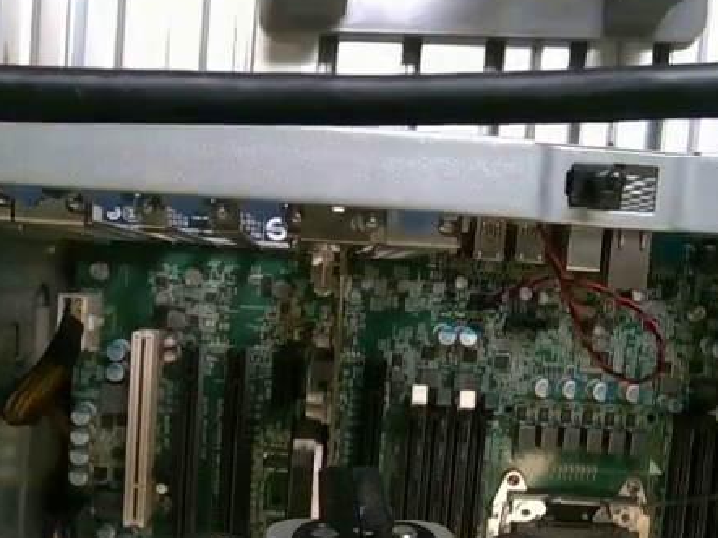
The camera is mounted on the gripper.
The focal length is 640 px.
| CPU socket (x, y) | (x=577, y=520) |
| point (x=216, y=480) depth value (inches) | 11 |
| can see the case wall | yes |
